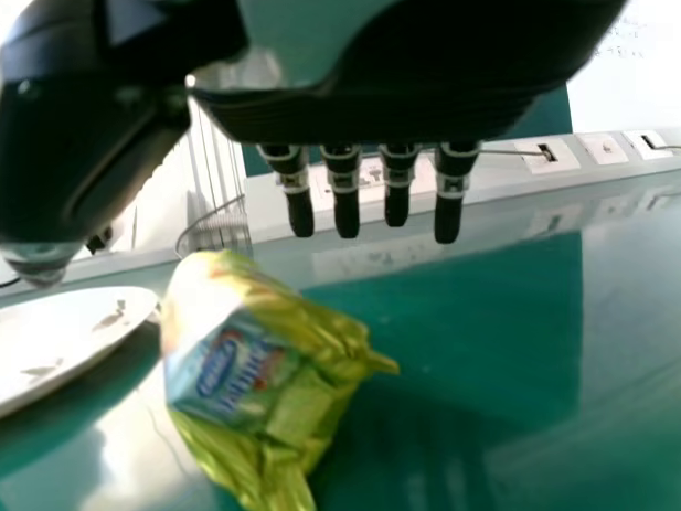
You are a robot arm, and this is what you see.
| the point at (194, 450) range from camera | 9.4 cm |
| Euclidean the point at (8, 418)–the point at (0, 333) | 21.4 cm |
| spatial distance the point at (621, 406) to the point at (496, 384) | 4.4 cm |
